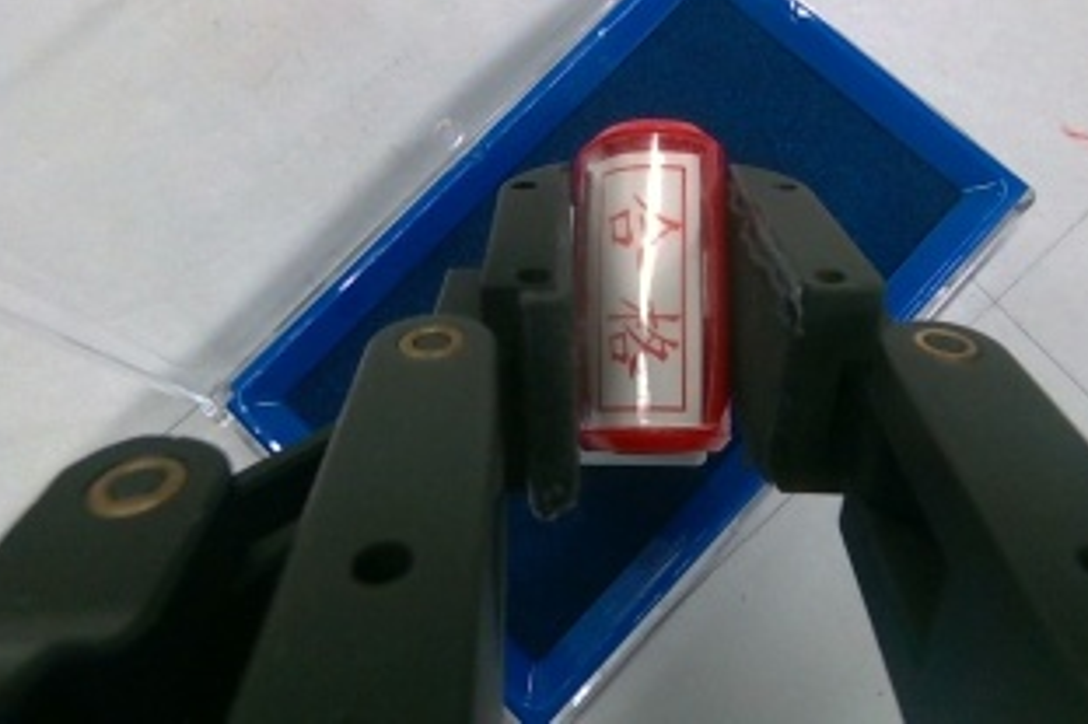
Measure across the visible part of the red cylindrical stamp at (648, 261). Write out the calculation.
True size ≈ 4.7 cm
Endpoints: (648, 120), (648, 452)
Apparent size = 452 − 120 = 332 px
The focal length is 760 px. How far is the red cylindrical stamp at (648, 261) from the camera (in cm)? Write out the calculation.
Depth = focal length × true size / apparent size = 760 × 4.7 / 332 = 10.8 cm
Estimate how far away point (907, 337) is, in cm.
8.1
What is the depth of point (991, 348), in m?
0.080
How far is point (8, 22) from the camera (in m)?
0.173
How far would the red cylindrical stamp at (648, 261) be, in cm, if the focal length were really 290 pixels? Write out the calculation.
Depth = focal length × true size / apparent size = 290 × 4.7 / 332 = 4.1 cm
